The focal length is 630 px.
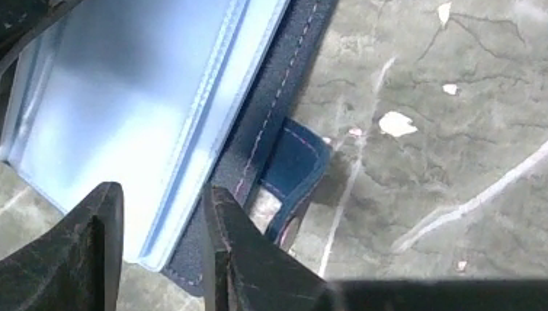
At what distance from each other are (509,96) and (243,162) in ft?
0.224

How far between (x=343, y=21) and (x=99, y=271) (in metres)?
0.084

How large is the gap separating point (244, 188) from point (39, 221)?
0.086m

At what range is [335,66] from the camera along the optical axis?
0.162 meters

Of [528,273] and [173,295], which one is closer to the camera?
[528,273]

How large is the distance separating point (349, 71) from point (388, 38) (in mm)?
13

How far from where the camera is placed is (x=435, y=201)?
0.531 ft

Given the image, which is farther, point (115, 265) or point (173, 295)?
point (173, 295)

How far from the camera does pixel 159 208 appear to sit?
7.39 inches

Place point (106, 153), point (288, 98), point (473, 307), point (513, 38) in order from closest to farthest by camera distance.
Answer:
point (473, 307)
point (513, 38)
point (288, 98)
point (106, 153)

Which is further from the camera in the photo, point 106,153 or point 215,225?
point 106,153

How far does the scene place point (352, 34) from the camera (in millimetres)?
158

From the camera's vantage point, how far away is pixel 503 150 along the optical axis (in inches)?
6.01

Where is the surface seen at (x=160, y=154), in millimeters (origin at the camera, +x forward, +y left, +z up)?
(182, 33, 0)

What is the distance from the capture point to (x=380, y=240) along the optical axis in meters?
0.170

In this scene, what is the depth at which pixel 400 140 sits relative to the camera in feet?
0.528

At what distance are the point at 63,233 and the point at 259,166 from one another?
74mm

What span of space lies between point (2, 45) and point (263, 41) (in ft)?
0.224

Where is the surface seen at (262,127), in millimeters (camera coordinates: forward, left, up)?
(171, 4, 8)

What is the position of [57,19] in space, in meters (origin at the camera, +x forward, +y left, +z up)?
(0.168, 0.060, 0.038)

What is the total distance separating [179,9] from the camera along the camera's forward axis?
0.168m

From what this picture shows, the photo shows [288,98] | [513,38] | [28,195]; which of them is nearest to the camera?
[513,38]

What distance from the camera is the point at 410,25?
152mm
